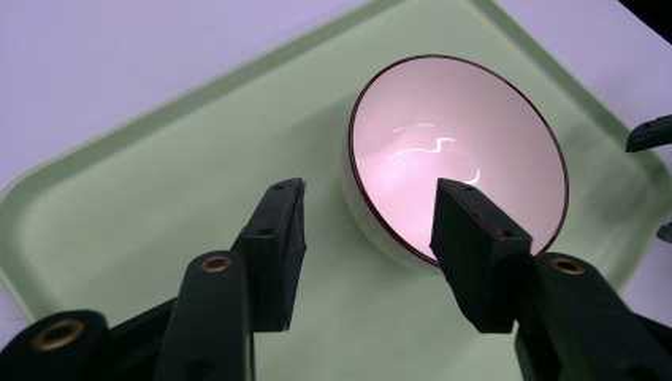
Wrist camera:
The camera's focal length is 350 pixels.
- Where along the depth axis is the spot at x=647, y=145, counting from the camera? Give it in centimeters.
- Approximately 22.1 cm.
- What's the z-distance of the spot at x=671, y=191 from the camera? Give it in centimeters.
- Approximately 26.2 cm.
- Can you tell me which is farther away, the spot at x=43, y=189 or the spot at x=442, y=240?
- The spot at x=43, y=189.
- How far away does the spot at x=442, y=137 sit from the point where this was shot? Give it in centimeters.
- Approximately 20.7 cm.
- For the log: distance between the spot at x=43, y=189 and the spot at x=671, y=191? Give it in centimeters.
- Approximately 41.4 cm.
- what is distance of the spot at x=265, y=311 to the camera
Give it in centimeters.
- Approximately 7.8 cm.
